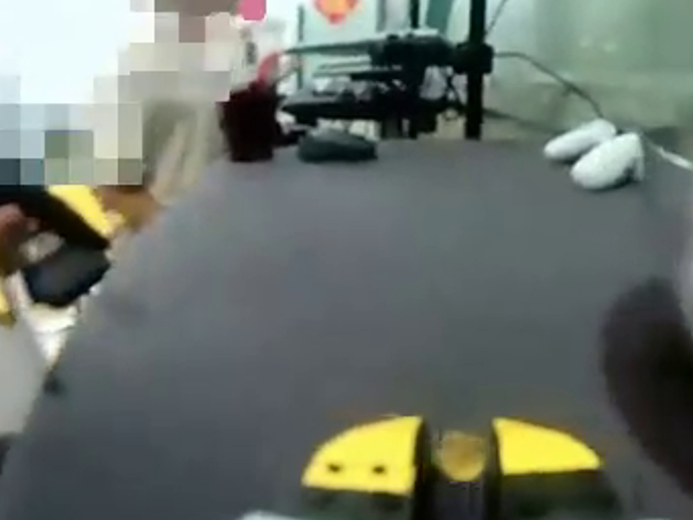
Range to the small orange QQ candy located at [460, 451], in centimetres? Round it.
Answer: About 12 cm.
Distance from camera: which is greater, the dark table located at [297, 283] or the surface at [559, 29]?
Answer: The surface at [559, 29].
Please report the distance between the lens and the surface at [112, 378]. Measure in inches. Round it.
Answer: About 6 in.
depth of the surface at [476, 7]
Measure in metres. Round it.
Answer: About 0.71 m.
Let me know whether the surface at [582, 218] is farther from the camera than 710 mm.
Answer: No.
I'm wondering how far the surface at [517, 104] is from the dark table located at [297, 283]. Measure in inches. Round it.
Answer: About 45 in.
